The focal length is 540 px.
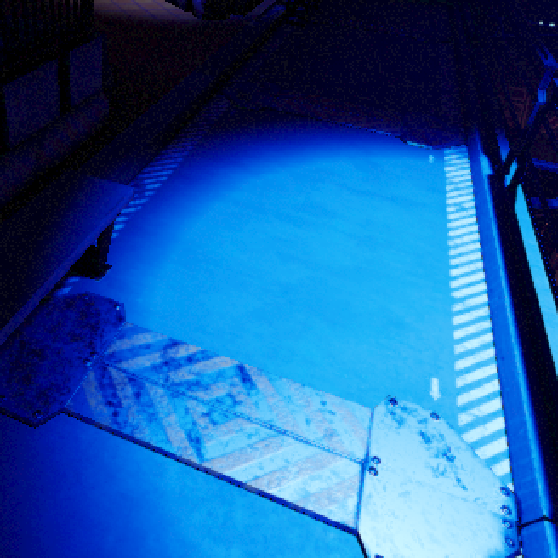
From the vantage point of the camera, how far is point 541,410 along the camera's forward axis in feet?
12.3

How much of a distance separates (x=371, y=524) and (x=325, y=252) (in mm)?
2248

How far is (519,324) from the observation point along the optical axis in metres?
4.35

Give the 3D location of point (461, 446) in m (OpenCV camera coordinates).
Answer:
(1.01, 0.92, 3.58)

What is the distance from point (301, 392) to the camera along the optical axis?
3.62 meters

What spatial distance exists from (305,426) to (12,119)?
3.24 m

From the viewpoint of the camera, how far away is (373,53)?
9.56 meters

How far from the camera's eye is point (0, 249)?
3111 mm

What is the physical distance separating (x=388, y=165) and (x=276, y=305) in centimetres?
282

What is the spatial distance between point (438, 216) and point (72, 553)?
4285mm

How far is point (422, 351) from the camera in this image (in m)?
4.15

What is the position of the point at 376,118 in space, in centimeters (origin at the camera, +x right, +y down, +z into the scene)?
(125, -214, 721)

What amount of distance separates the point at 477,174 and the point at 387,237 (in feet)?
5.85

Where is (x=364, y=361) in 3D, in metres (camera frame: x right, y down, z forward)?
(0.54, 0.51, 3.97)

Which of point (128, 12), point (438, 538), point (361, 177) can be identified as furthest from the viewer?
point (128, 12)

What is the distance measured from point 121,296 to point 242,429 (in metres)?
1.32

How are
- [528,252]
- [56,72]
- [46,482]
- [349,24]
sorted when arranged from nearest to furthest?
1. [46,482]
2. [56,72]
3. [528,252]
4. [349,24]

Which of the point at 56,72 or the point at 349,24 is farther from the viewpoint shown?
the point at 349,24

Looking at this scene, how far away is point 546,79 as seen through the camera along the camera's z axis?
17.6 ft

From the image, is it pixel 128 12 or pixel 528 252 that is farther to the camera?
pixel 128 12

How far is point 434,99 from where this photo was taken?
8.14 meters

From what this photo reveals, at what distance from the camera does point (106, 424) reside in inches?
124

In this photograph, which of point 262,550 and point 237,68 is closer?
point 262,550
